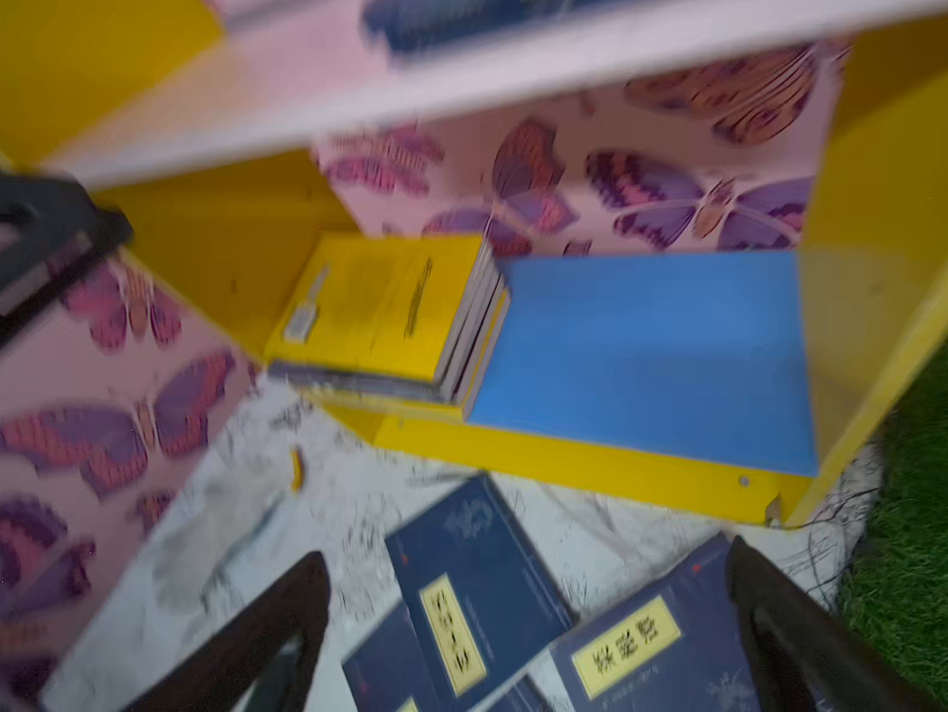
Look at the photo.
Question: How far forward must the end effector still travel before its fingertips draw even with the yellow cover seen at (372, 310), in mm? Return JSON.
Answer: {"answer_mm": 298}

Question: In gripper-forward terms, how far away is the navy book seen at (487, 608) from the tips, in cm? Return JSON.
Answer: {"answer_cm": 18.5}

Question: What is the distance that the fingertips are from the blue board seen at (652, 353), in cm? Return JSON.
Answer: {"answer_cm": 29.1}

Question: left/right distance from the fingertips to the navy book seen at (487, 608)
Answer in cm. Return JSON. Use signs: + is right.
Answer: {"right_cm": -4.2}

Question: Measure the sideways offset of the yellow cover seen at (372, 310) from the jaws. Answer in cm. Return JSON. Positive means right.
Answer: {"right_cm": -15.4}

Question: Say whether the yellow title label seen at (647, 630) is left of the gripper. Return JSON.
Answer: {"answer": false}

